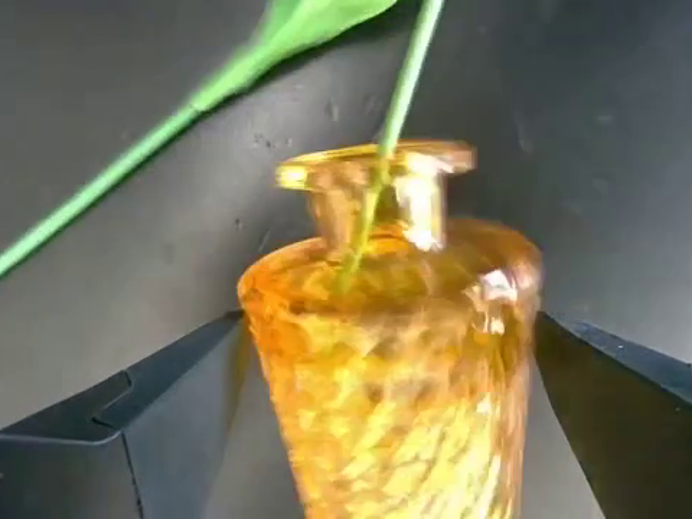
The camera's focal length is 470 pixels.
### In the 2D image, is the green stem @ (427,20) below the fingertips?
no

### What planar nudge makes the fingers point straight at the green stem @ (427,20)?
right by 1.1 cm, up by 7.3 cm

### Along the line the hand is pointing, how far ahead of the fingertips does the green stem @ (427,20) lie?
6.6 cm

